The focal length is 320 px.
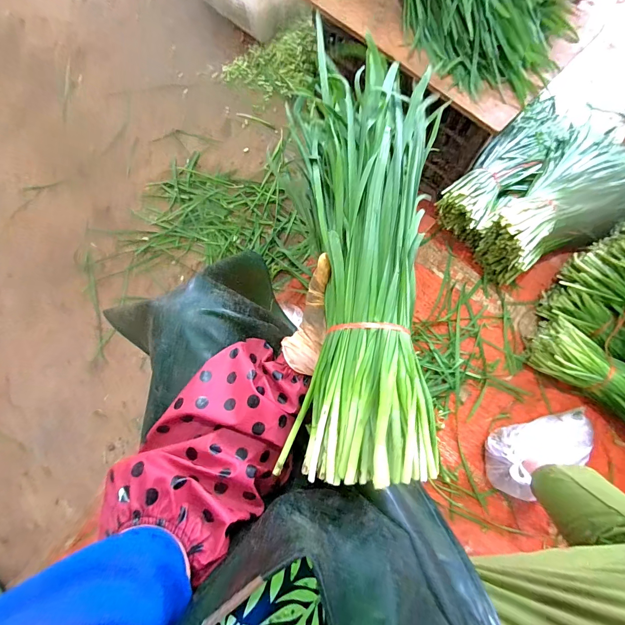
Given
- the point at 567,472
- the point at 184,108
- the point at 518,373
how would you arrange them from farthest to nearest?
the point at 184,108 > the point at 518,373 > the point at 567,472

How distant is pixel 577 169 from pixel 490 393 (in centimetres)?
55.8

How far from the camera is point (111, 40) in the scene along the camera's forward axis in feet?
3.273

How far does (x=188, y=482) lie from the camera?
0.263 m

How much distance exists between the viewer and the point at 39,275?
2.800 ft

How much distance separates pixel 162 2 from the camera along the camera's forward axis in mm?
1044

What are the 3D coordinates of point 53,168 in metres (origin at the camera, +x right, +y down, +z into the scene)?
(-0.727, -0.405, 0.914)

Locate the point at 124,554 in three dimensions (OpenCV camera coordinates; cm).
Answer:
(-12.2, 15.6, 21.0)

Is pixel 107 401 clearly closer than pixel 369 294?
No

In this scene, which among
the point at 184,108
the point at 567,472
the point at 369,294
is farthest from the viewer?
the point at 184,108

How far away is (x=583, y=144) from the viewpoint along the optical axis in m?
0.773

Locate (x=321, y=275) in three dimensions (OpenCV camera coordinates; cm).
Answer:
(1.0, -4.1, 35.8)

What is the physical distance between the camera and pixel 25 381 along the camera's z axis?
804 mm

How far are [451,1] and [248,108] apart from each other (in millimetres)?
564

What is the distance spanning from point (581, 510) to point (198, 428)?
54.2 cm

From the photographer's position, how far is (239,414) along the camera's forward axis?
0.302 m

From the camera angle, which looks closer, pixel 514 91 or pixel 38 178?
pixel 514 91

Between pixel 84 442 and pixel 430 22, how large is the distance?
114.5 cm

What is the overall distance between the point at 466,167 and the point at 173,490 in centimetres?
76.3

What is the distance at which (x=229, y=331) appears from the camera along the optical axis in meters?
0.355

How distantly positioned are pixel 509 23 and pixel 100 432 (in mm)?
1177

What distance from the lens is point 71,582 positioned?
189 millimetres

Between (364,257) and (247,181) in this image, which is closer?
(364,257)
